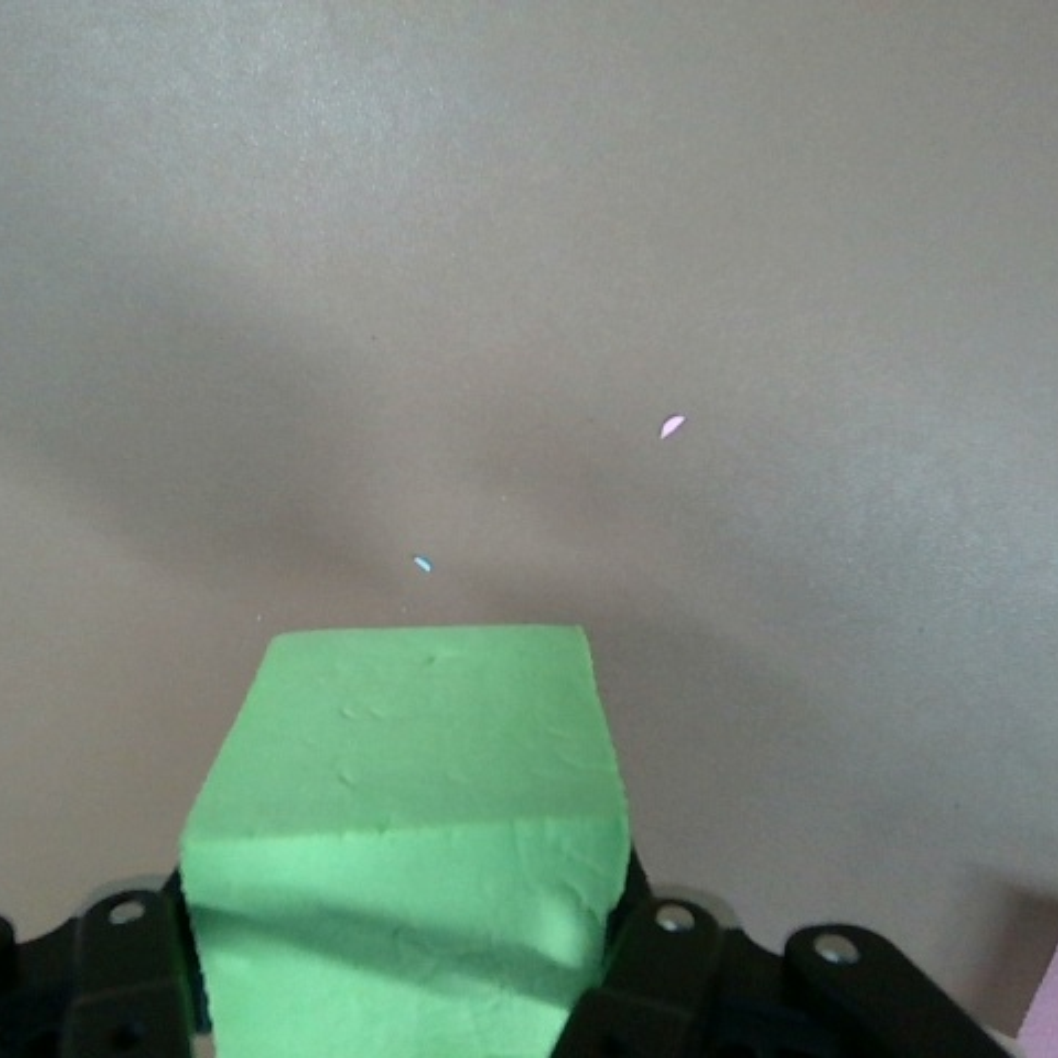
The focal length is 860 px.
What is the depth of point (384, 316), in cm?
26.3
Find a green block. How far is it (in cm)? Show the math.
Pixel: (408, 843)
Edge pixels: (181, 841), (629, 841)
Span in the image = 629 − 181 = 448 px
True span ≈ 5.9 cm
Depth = focal length × true span ÷ span in the image = 860 × 5.9 ÷ 448 = 11.3 cm
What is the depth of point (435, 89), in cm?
24.4
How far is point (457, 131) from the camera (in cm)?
24.7
